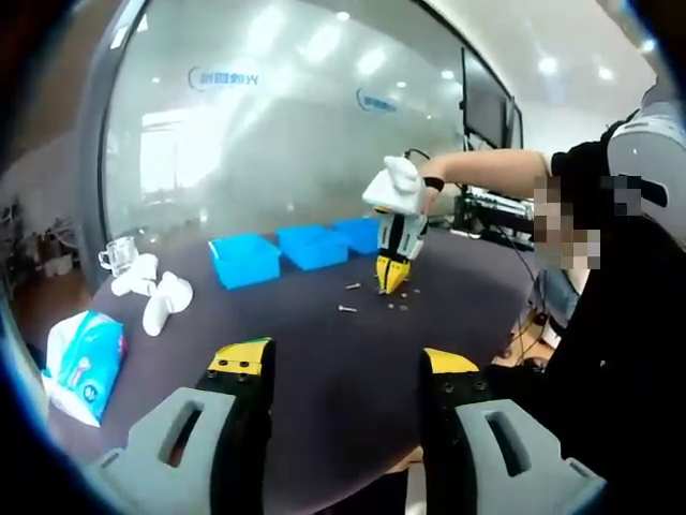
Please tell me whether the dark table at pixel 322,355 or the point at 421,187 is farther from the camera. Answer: the point at 421,187
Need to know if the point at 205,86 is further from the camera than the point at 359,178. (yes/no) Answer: no
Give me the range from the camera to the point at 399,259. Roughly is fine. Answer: 336 millimetres
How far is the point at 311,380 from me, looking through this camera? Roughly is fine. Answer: 194 millimetres
